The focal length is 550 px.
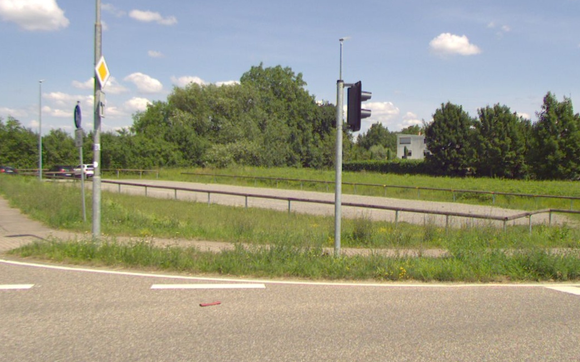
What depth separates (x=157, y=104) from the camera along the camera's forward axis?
260 feet

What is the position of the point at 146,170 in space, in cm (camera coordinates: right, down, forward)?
(-1817, -128, 7066)

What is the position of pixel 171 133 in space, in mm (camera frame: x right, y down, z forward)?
(-16120, -6281, 76187)

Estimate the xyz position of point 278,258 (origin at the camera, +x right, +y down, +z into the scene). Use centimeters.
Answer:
(-18, 117, 864)

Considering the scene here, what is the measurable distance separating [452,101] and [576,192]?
40.0 metres

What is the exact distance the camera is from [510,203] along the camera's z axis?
38.4 metres

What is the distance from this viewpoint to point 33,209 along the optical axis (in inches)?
627

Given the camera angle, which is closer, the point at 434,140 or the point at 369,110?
the point at 369,110

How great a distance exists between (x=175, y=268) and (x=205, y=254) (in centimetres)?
70

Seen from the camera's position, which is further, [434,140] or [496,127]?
[434,140]

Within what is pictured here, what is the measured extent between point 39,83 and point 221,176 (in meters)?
23.3

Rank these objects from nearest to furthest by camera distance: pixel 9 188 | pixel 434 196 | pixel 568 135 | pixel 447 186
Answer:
pixel 9 188 < pixel 434 196 < pixel 447 186 < pixel 568 135

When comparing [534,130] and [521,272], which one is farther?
[534,130]

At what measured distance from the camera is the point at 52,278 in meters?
7.59

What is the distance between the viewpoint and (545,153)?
59.8 meters

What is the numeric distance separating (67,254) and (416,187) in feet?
133

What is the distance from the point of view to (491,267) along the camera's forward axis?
8318 mm

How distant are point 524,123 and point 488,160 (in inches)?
298

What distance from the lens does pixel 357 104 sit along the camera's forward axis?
9013 millimetres

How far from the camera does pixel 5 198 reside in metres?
21.2

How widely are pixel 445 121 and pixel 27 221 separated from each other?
2694 inches

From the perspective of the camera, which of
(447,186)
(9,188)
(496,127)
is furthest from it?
(496,127)

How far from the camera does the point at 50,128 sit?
212 ft
